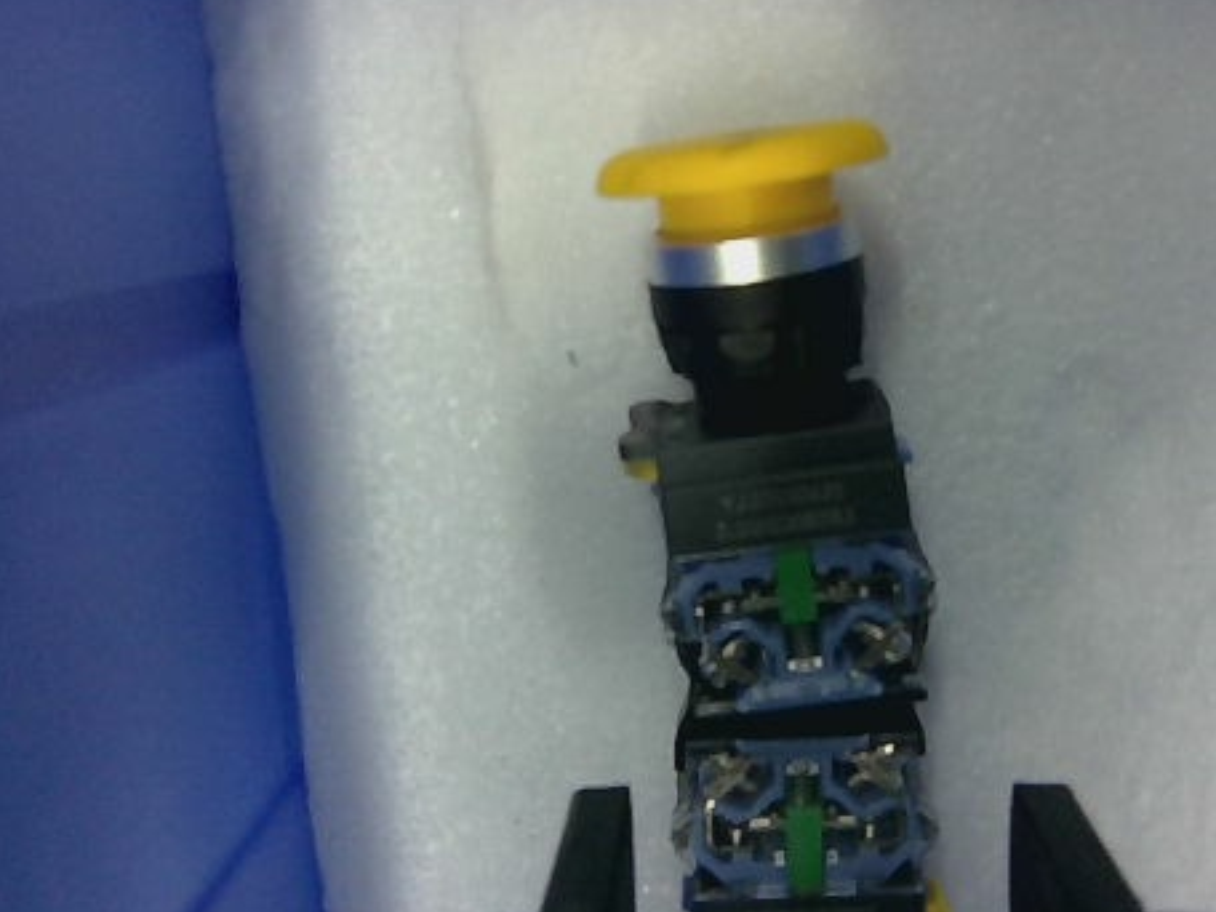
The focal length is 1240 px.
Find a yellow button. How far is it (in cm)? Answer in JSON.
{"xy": [748, 182], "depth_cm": 15.4}
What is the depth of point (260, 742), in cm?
18.7
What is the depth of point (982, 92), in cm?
18.1
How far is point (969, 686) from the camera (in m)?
0.20
